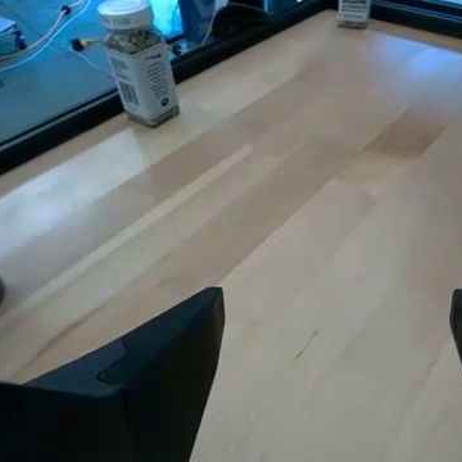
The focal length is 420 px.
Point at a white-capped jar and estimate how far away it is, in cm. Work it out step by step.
Pixel: (134, 40)
Edges: (111, 68), (168, 54)
Size in pixels = √((168 - 111)² + (68 - 54)²) = 59 px
True size ≈ 5.4 cm
Depth = focal length × true size / size in pixels = 420 × 5.4 / 59 = 38.4 cm
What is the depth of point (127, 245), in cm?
30.7
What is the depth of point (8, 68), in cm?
268.2
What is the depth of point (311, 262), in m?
0.293
